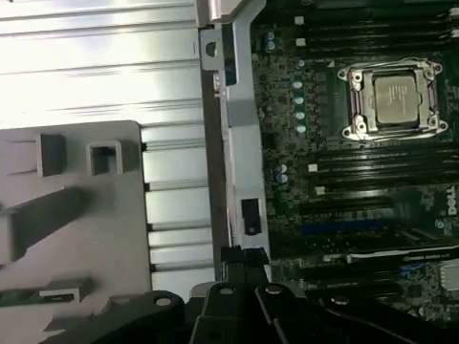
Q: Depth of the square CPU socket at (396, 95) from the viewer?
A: 35.5 centimeters.
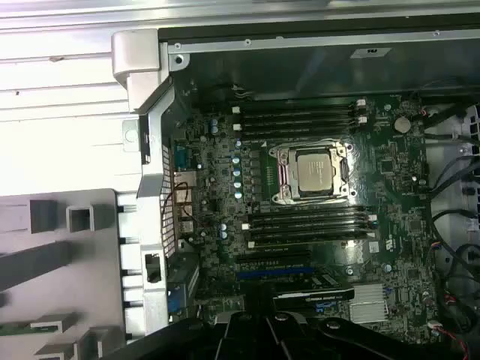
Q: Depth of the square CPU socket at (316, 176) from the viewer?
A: 35.3 centimeters.
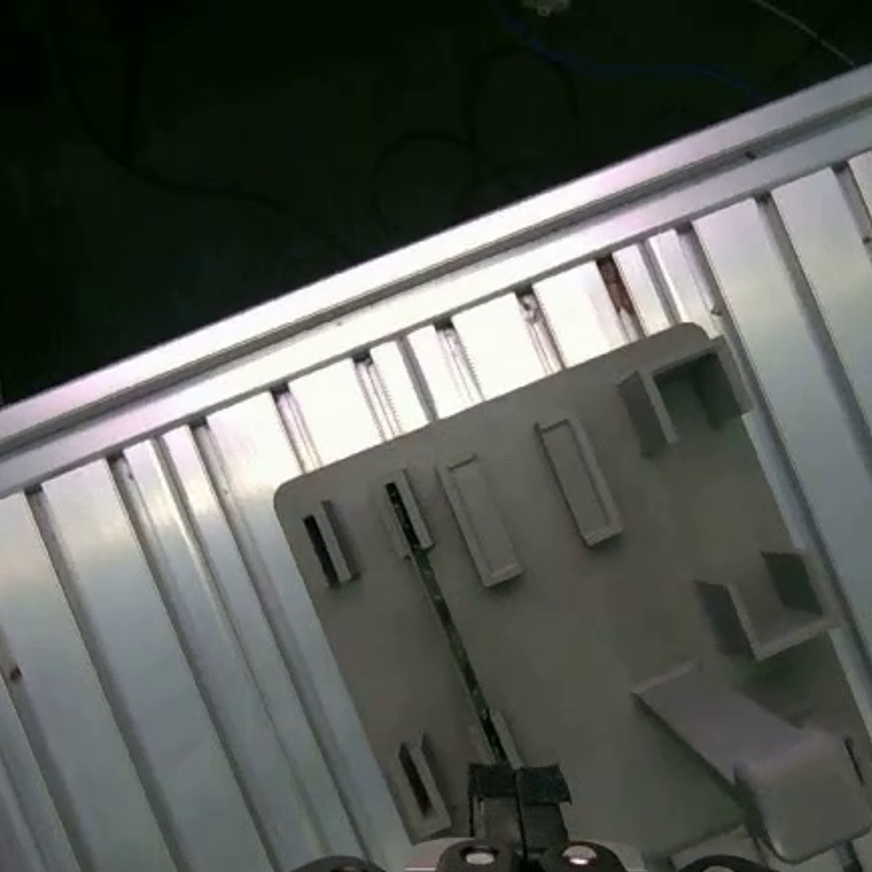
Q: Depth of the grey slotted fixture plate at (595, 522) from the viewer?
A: 34.4 centimeters.
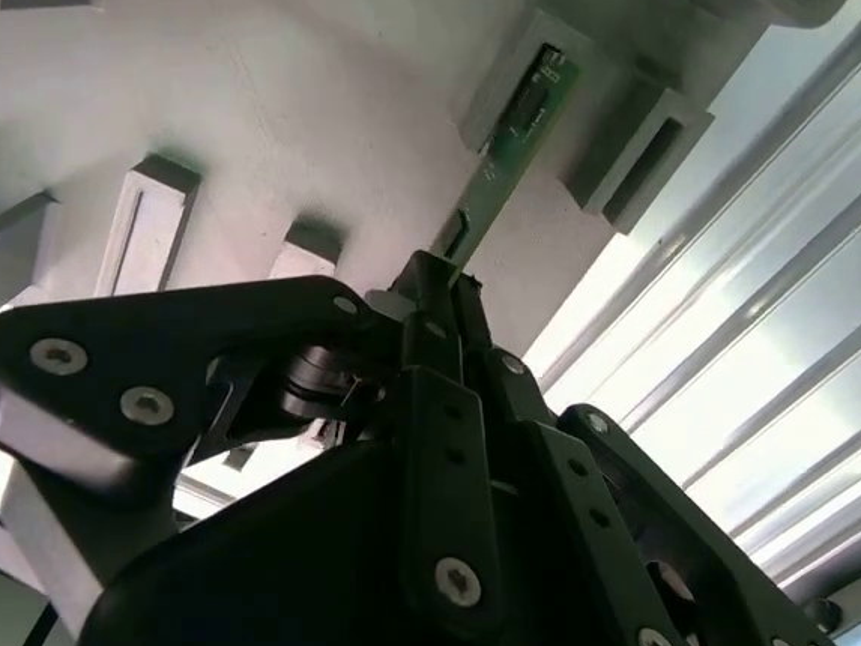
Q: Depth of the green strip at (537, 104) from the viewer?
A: 14.8 centimeters.
